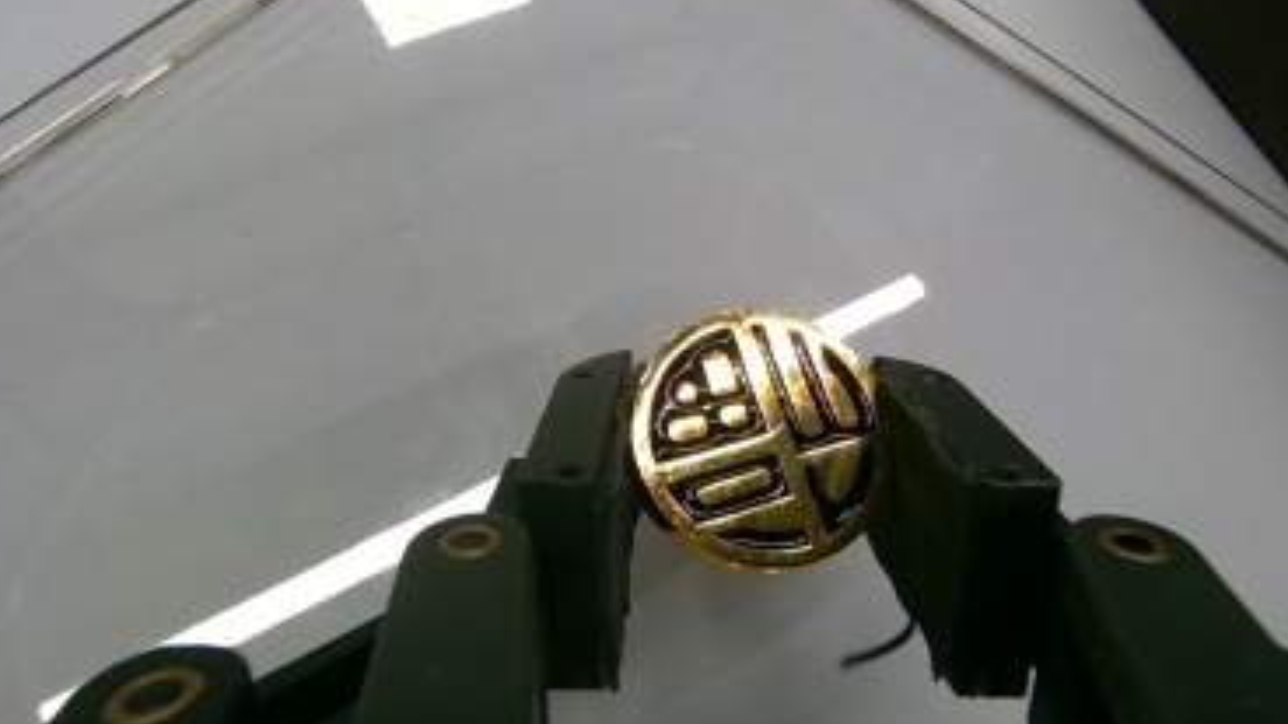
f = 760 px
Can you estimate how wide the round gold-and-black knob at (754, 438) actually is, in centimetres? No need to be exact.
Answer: 3 centimetres or so.
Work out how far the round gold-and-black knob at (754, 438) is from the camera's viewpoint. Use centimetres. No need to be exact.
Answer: It's about 9 centimetres away.
